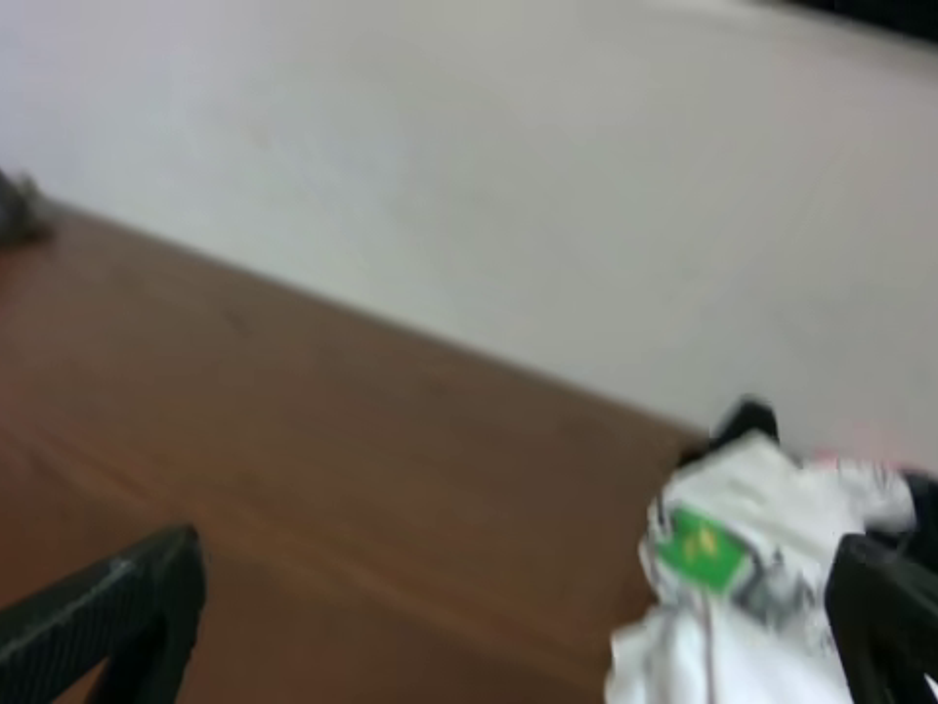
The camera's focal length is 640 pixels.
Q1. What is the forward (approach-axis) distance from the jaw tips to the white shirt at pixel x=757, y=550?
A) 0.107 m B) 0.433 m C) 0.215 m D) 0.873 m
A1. C

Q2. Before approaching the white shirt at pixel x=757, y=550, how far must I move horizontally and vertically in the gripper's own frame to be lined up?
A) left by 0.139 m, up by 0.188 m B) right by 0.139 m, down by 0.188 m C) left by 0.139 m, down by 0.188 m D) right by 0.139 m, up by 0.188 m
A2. B

